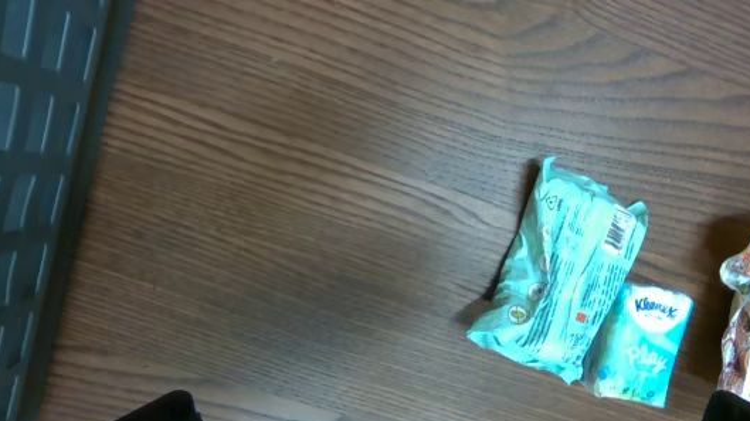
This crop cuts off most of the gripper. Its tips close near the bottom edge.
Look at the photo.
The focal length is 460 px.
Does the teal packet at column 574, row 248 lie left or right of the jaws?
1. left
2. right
2. right

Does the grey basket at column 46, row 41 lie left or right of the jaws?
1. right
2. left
2. left

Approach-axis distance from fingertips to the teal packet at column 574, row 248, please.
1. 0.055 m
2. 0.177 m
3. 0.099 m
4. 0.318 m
2. 0.177 m

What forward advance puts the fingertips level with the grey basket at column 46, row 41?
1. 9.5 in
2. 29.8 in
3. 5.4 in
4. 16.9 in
3. 5.4 in

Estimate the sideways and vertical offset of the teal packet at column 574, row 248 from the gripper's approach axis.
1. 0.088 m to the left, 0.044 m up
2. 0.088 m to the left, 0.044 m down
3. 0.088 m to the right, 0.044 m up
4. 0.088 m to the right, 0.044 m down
4. 0.088 m to the right, 0.044 m down

